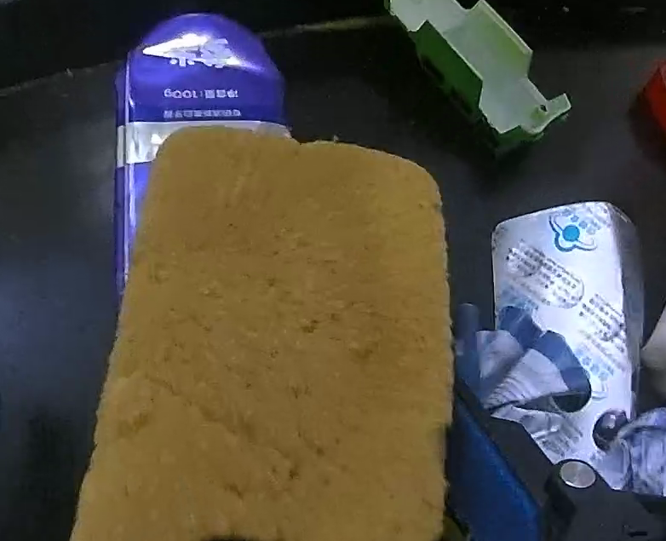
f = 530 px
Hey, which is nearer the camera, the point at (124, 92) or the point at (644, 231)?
the point at (124, 92)

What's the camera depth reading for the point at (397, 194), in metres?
0.110 m

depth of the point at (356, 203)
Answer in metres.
0.107 m

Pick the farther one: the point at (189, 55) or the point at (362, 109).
the point at (362, 109)

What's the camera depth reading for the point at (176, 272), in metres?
0.093 m

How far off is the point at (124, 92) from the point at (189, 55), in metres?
0.022 m

